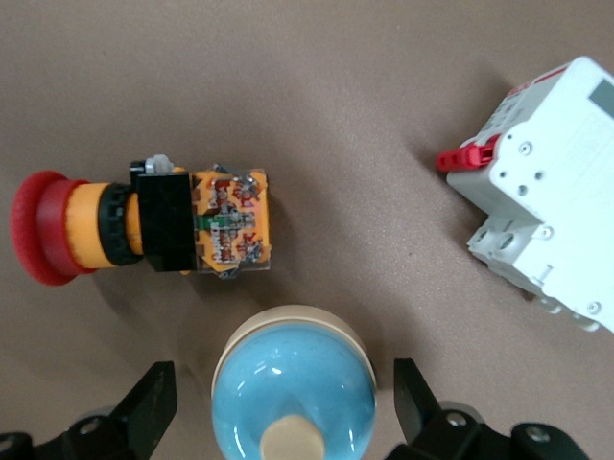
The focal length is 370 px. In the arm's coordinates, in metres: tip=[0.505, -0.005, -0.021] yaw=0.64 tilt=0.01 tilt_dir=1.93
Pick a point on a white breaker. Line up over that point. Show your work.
White breaker: at (544, 191)
Where the gripper would land: (284, 366)
Gap right in the image ≈ 0.082 m
Gap up in the image ≈ 0.075 m
Image right, in the arm's axes = (cos(yaw), sin(yaw)) = (cos(0.64), sin(0.64)) = (0.802, 0.597)
Image up, in the arm's axes = (-sin(yaw), cos(yaw)) = (-0.597, 0.802)
Move = gap right × image right + gap up × image up = 0.082 × (0.802, 0.597) + 0.075 × (-0.597, 0.802) = (0.021, 0.109) m
New position = tip + move = (0.505, -0.005) + (0.021, 0.109) = (0.526, 0.104) m
Length of the move = √(0.021² + 0.109²) = 0.111 m
Lined up to begin with (within 0.02 m)? 0.111 ≥ 0.02, so no
